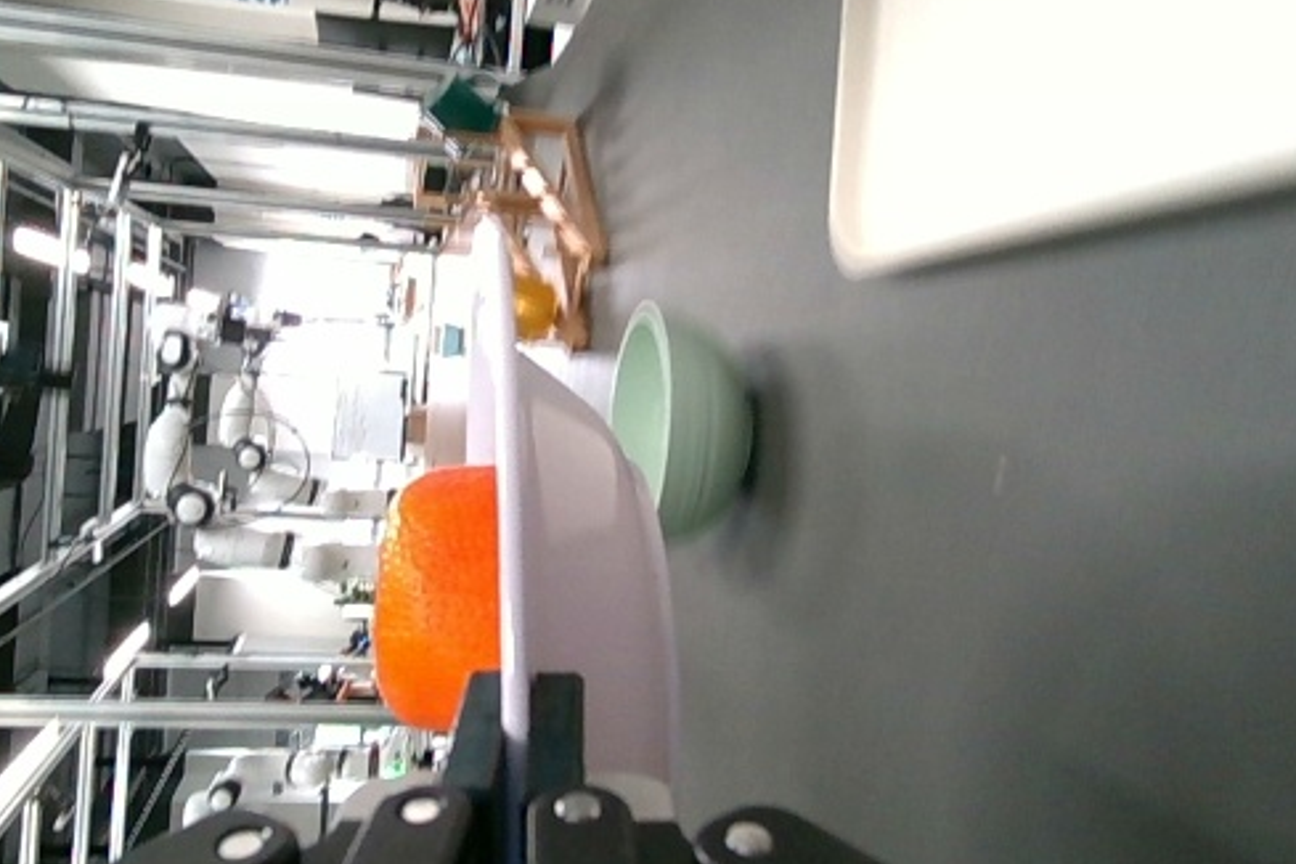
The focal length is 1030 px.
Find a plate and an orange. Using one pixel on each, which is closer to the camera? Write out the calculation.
Plate: at (605, 515), depth ≈ 18.9 cm
Orange: at (435, 597), depth ≈ 21.0 cm
Comparison: 18.9 < 21.0
Answer: plate
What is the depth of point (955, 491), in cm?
34.7
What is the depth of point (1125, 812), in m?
0.259
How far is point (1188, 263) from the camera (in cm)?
25.3
